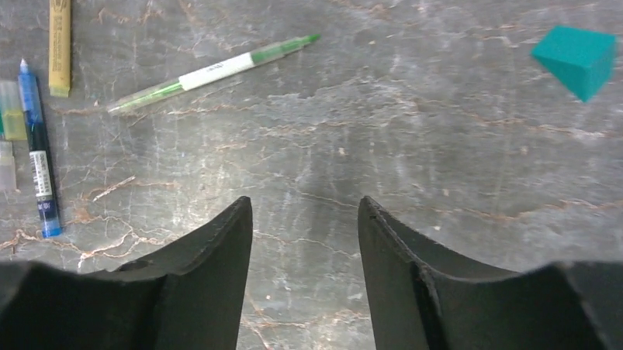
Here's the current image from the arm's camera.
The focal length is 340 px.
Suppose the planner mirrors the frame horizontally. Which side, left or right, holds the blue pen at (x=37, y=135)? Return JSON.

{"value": "right"}

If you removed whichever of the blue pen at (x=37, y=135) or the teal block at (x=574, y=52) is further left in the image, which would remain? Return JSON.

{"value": "the teal block"}

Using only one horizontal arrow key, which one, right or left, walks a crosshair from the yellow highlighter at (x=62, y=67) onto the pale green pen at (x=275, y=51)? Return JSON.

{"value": "right"}

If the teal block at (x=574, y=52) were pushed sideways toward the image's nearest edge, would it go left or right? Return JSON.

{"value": "right"}

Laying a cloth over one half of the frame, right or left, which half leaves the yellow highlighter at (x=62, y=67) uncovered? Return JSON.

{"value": "right"}

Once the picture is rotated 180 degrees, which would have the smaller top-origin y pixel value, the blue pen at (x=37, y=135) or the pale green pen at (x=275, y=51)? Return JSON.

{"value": "the blue pen"}

